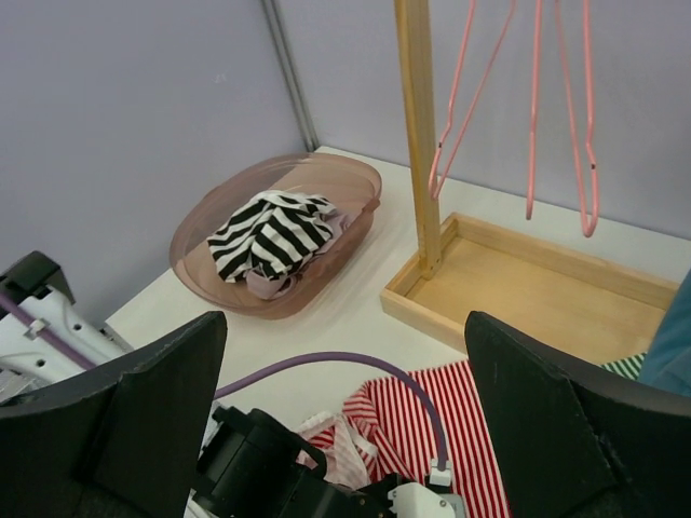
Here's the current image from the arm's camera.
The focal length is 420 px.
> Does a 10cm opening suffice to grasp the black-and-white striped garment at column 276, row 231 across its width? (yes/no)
No
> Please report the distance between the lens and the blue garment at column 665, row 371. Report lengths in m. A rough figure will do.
0.43m
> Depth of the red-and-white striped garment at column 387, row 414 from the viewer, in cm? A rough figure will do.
60cm
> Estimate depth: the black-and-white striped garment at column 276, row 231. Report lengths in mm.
775mm
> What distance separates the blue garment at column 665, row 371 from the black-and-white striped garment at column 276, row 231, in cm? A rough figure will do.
60cm
